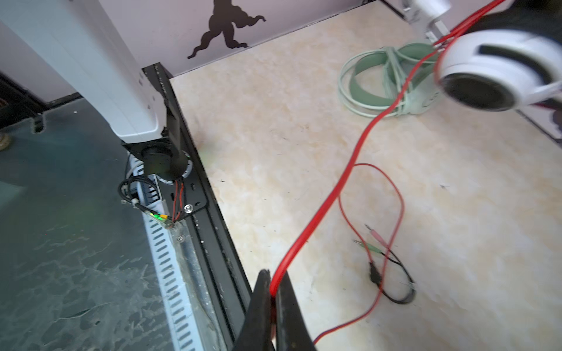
Q: What forward distance along the gripper's pointing direction separates the fingertips from the back headphones at (500, 70)?
(A) 13.2 cm (B) 8.1 cm
A: A
Q: Determine if the end effector, advanced 20 cm along its pointing direction, would still be short of the mint-green headphones at (366, 104).
(A) Yes (B) No
A: A
Q: Should the hand be moved left or right to match up with the mint-green headphones at (366, 104)?
(A) right (B) left
A: A
